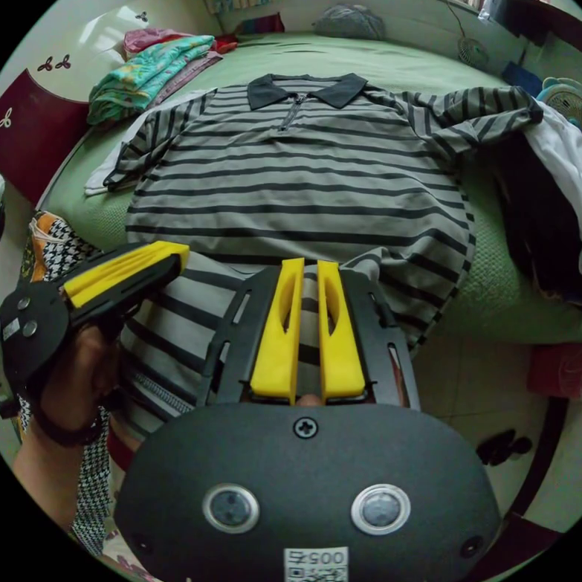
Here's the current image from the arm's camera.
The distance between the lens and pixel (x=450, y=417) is 526 millimetres.
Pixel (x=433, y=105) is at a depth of 234 millimetres.
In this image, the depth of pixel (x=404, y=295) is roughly 204 millimetres.
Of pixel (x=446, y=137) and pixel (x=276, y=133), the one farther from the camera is pixel (x=276, y=133).
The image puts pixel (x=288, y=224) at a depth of 244 millimetres.
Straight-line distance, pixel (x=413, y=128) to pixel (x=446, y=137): 71 millimetres.
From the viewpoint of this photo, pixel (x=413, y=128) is 242 millimetres away.
